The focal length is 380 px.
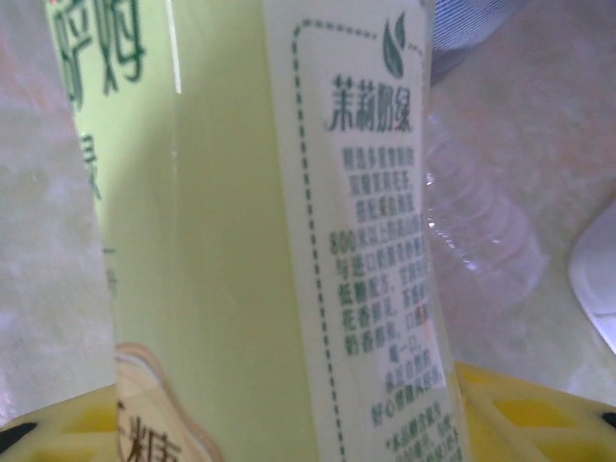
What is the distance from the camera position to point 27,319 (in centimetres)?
18.4

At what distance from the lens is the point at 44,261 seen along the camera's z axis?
192 mm

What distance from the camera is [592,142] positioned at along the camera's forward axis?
33.5 centimetres

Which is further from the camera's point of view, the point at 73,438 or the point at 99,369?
the point at 99,369

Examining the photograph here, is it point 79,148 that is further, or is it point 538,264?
point 538,264

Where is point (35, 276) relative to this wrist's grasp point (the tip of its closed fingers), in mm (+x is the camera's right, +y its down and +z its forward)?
(-143, -13, 97)

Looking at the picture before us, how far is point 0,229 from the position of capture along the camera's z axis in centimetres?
19.0

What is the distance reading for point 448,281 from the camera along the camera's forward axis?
0.844 ft

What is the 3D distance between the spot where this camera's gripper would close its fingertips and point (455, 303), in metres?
0.189

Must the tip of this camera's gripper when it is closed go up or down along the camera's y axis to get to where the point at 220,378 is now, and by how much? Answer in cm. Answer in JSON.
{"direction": "up", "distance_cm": 1.6}

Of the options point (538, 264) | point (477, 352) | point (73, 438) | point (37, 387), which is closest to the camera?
point (73, 438)

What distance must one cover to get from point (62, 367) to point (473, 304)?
0.812 ft

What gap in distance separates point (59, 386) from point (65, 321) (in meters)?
0.031

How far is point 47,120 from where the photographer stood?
21.0 cm

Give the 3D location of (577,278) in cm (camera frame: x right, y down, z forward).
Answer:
(20.2, 3.6, 28.1)

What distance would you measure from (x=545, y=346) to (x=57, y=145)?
1.123 ft

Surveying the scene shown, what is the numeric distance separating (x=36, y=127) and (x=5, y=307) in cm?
9.9

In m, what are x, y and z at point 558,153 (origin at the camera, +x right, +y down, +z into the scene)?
(0.213, -0.067, 0.319)

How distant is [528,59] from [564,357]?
0.259 meters

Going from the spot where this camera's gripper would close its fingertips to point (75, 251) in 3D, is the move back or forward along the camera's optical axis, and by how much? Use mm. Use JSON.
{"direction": "forward", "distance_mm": 105}

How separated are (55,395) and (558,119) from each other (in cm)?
41.6

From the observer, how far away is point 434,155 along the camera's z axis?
0.922ft

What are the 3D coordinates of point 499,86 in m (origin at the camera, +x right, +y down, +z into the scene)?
(0.162, -0.125, 0.319)

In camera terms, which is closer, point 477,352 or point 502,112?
point 477,352

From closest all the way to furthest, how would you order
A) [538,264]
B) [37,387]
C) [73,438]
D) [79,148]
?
1. [73,438]
2. [37,387]
3. [79,148]
4. [538,264]

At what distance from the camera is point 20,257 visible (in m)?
0.190

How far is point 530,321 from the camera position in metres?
0.269
